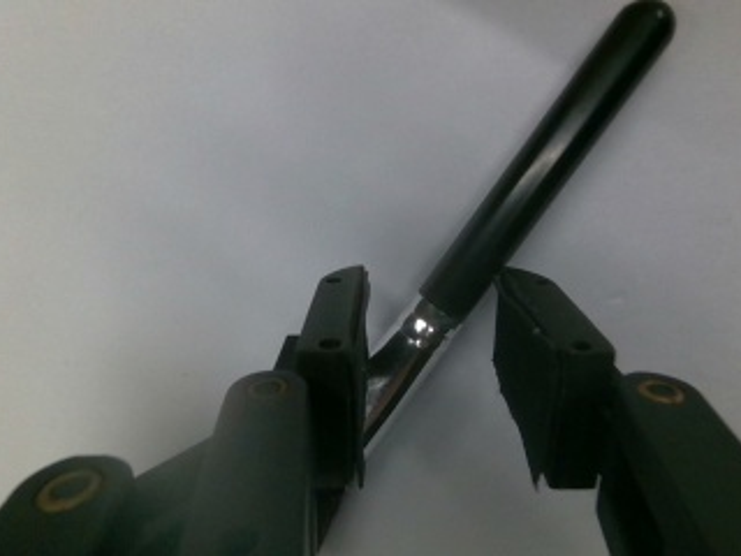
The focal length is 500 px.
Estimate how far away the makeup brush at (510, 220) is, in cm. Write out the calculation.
Actual size: about 1.1 cm
Edges: (485, 202), (526, 232)
Size in the image = sqrt((526 - 485)^2 + (232 - 202)^2) = 51 px
Distance from the camera = focal length * actual size / size in the image = 500 * 1.1 / 51 = 10.8 cm
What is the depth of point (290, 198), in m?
0.122
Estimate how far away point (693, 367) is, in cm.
11.0
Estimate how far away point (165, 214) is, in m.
0.128
